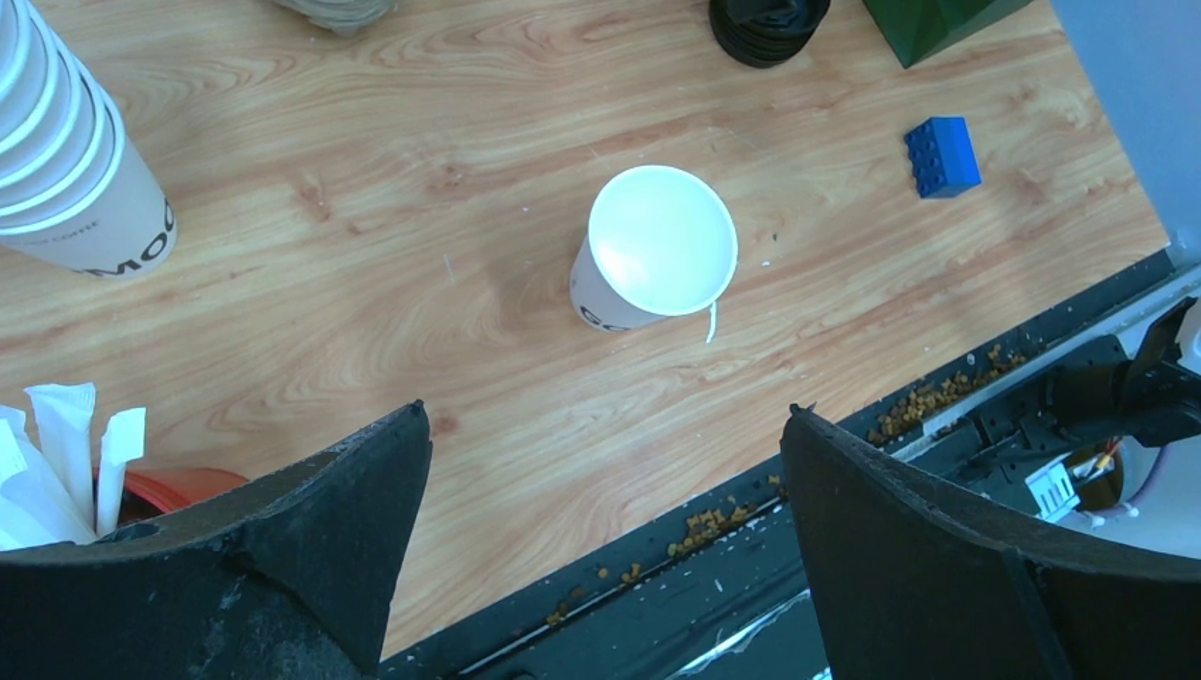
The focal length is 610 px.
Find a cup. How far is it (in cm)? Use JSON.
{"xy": [652, 272], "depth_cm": 34.1}
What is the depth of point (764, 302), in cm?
48.3
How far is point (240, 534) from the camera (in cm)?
7.3
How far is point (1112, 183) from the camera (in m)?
0.637
